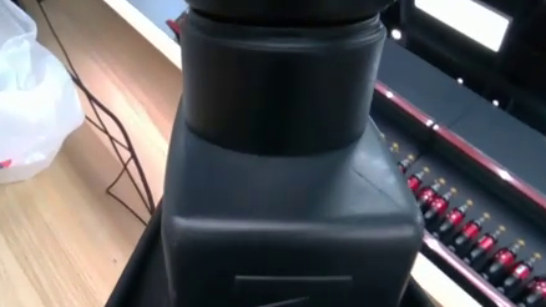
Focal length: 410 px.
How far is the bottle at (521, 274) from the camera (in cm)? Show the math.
Physical size ≈ 21.9 cm
Endpoints: (505, 294), (539, 254)
Apparent size = √((539 - 505)² + (294 - 254)²) = 52 px
Distance = focal length × physical size / apparent size = 410 × 21.9 / 52 = 172.7 cm
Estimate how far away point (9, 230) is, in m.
0.281
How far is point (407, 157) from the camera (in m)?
2.022
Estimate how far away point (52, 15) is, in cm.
68.7
